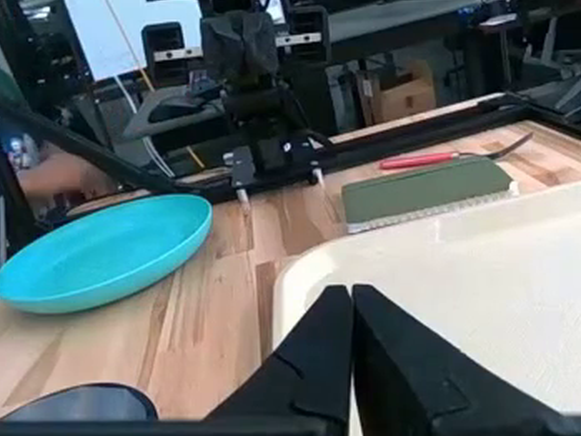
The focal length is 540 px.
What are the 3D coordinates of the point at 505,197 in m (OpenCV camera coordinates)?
(0.208, -0.020, 0.512)

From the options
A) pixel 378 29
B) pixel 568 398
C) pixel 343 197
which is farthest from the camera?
pixel 378 29

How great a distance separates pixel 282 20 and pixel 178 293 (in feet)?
1.075

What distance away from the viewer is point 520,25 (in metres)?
2.216

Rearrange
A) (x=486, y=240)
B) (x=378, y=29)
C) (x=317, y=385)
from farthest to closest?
(x=378, y=29)
(x=486, y=240)
(x=317, y=385)

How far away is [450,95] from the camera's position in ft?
11.390

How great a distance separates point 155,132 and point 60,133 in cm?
37.7

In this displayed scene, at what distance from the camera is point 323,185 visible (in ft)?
2.316

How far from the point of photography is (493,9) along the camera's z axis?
2.288 metres

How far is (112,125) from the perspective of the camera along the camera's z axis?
3391mm

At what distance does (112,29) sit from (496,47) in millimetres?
2171

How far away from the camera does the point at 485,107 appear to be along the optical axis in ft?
2.628

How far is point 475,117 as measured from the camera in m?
0.768

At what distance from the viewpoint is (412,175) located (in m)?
0.631

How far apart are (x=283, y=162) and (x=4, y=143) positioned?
37.9 centimetres

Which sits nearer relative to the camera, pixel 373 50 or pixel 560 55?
pixel 373 50

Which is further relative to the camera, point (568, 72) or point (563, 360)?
point (568, 72)

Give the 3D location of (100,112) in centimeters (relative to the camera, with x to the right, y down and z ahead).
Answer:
(-118.2, -66.2, 337.2)

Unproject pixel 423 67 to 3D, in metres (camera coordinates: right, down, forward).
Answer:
(0.847, -0.957, 3.368)

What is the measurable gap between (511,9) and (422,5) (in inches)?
49.12

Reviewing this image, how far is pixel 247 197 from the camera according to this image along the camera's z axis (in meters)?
0.730

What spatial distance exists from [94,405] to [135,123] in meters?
0.833

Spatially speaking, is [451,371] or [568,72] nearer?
[451,371]
